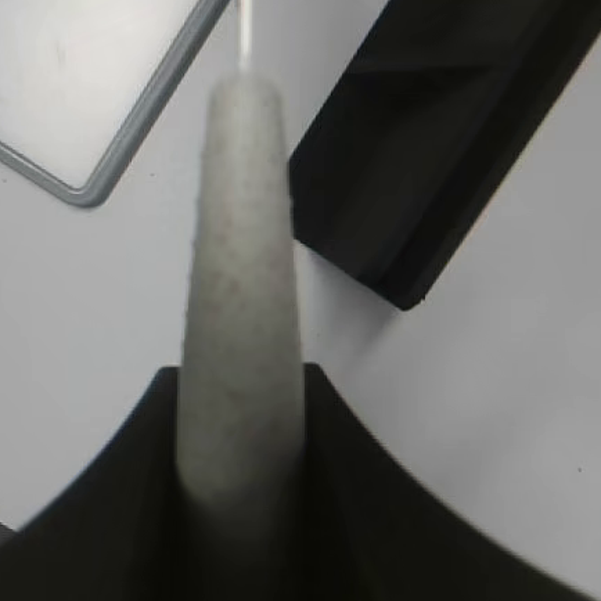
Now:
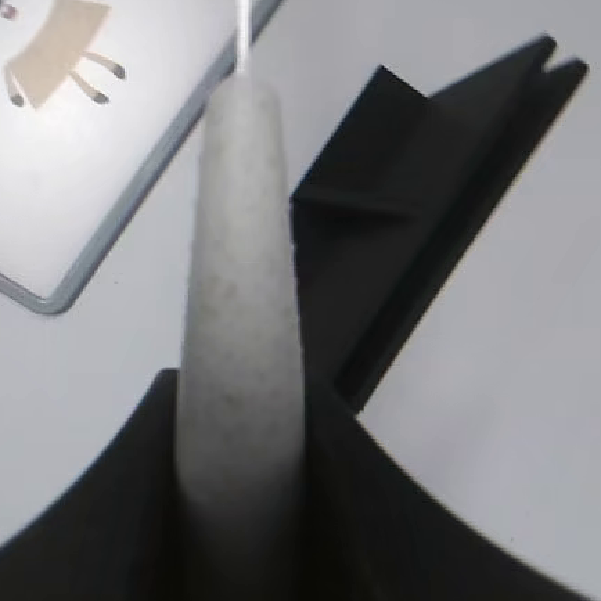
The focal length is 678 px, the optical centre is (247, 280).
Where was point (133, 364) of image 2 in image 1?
[174, 260]
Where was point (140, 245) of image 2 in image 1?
[178, 129]
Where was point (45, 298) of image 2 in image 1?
[76, 188]
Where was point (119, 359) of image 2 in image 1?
[159, 254]
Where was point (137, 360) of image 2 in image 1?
[178, 255]
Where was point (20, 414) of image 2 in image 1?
[58, 312]
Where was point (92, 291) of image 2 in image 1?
[127, 180]
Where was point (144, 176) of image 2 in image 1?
[180, 48]
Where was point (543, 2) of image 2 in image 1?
out of view
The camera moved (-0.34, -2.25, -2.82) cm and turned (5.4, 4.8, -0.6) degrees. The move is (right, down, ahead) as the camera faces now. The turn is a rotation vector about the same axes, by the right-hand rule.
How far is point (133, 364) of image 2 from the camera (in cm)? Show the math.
In image 1: (174, 260)
Lens distortion: small
With the camera's turn undone = (174, 260) rotated by (-5.4, -4.8, 0.6) degrees = (116, 323)
Parallax in y = 323 - 364 = -41 px
Pixels from centre = 323 - 280 = 43 px
Depth = (focal length · move down - pixels from centre · move ahead) / parallax = (678 · (-2.25) - 43 · (-2.82)) / (-41) = (-1525.5 - (-121.26)) / (-41) = -1404.24 / (-41) = 34.2 cm
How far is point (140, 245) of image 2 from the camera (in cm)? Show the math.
In image 1: (178, 129)
Lens distortion: small
With the camera's turn undone = (178, 129) rotated by (-5.4, -4.8, 0.6) degrees = (123, 193)
Parallax in y = 193 - 245 = -52 px
Pixels from centre = 193 - 280 = -87 px
Depth = (focal length · move down - pixels from centre · move ahead) / parallax = (678 · (-2.25) - (-87) · (-2.82)) / (-52) = (-1525.5 - 245.34) / (-52) = -1770.84 / (-52) = 34.1 cm
